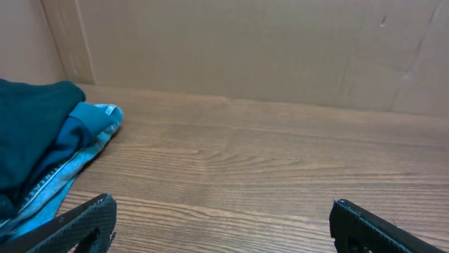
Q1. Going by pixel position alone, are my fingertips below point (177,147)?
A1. Yes.

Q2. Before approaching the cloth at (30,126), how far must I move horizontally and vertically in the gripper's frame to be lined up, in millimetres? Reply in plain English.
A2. Move the gripper 227 mm to the left and 43 mm down.

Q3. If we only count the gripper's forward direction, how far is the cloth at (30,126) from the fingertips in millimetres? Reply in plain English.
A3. About 166 mm along the axis.

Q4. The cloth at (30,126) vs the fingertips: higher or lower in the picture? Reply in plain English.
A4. The cloth at (30,126) is higher in the picture.

